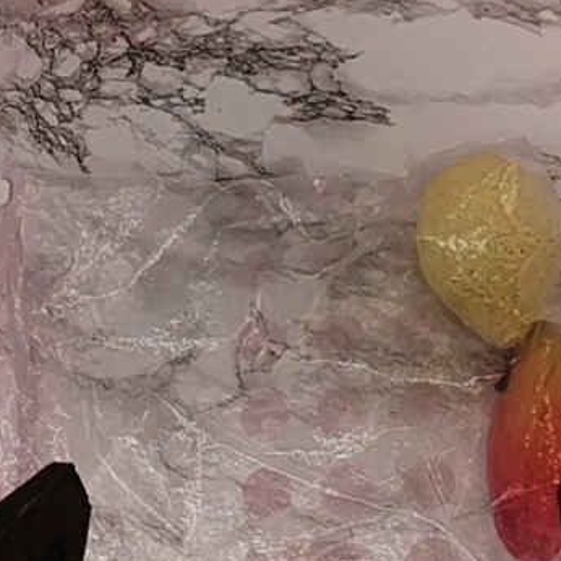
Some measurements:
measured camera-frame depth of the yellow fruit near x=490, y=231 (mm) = 223
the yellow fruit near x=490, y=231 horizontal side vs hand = right
